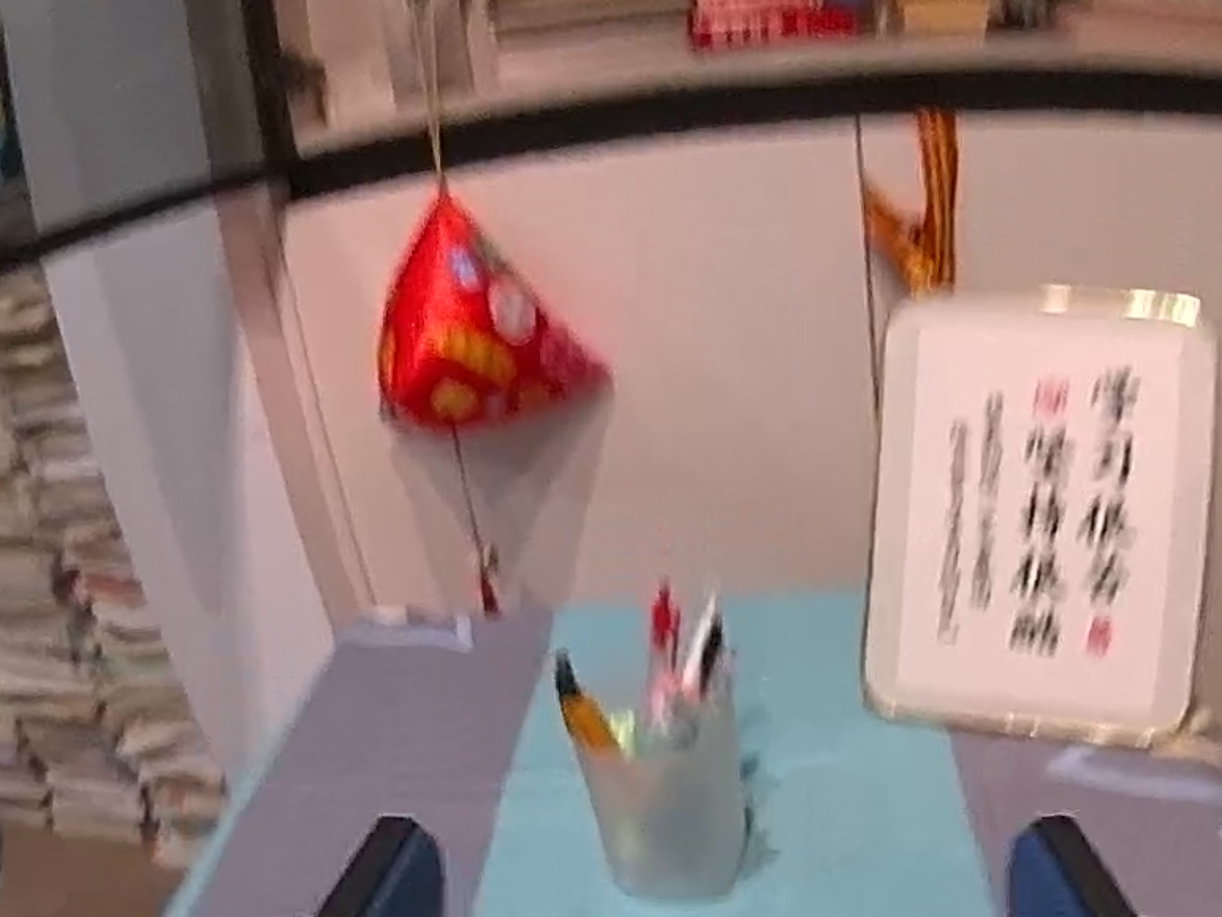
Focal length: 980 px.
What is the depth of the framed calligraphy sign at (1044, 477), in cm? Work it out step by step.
True size ≈ 25.0 cm
Edge pixels: (1025, 735), (1059, 288)
Size in the image = sqrt((1059 - 1025)^2 + (735 - 288)^2) = 448 px
Distance = focal length * true size / size in the image = 980 * 25.0 / 448 = 54.7 cm
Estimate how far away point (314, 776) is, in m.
0.55
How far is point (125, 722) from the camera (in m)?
1.12
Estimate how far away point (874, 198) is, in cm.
73.3
